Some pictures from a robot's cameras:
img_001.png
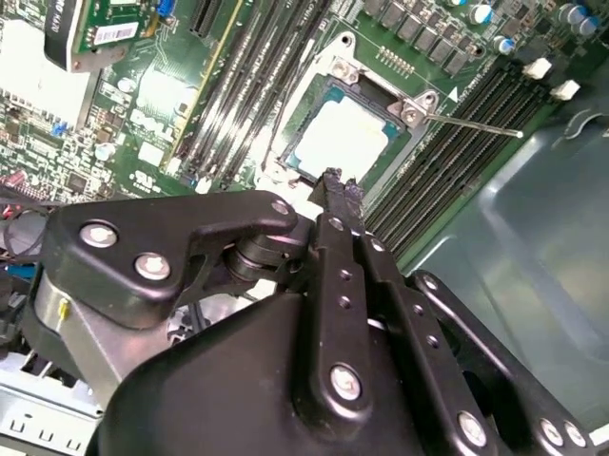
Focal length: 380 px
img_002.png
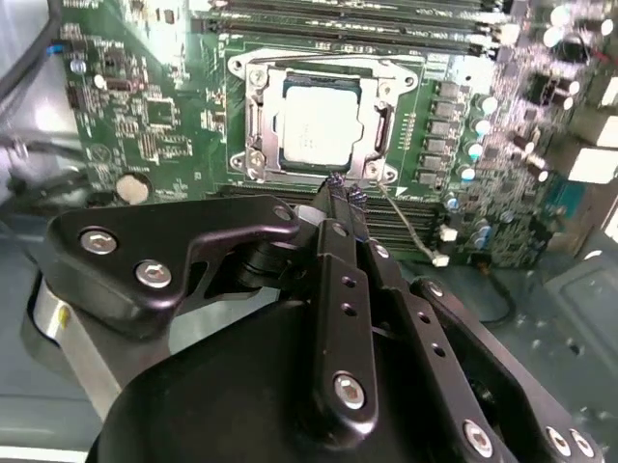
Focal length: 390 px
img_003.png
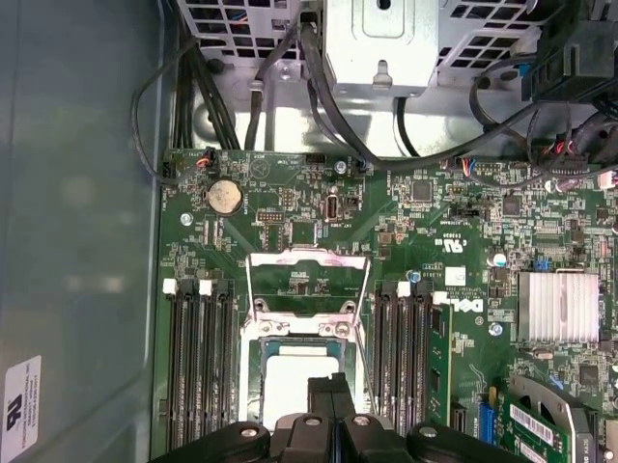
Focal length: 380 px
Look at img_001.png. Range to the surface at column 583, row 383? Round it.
13 centimeters.
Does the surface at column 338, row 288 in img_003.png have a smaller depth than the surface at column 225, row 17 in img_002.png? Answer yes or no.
No.
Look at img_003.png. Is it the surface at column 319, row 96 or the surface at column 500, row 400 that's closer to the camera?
The surface at column 319, row 96.
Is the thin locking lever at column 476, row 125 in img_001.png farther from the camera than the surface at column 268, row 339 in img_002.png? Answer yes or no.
Yes.
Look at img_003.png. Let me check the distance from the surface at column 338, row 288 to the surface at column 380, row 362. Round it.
5 centimeters.
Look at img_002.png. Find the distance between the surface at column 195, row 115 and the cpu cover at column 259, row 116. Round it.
4 centimeters.
